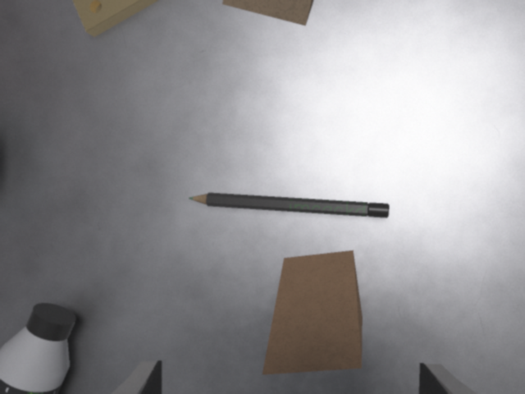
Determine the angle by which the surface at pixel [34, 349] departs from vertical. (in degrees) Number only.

60

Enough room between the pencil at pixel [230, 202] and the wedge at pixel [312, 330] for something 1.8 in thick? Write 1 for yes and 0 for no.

0

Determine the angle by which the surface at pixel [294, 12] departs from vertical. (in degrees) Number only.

63

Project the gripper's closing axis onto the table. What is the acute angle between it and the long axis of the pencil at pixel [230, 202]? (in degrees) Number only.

3

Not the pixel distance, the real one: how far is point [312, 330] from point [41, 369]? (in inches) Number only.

7.7

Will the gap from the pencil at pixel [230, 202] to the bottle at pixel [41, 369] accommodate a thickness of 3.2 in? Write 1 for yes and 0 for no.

1

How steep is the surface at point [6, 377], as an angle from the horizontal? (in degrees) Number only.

4

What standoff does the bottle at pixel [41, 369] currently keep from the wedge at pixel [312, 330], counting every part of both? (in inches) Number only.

6.0

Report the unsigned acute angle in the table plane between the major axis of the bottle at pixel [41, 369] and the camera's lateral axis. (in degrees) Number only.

65

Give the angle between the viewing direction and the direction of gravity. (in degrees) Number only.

12

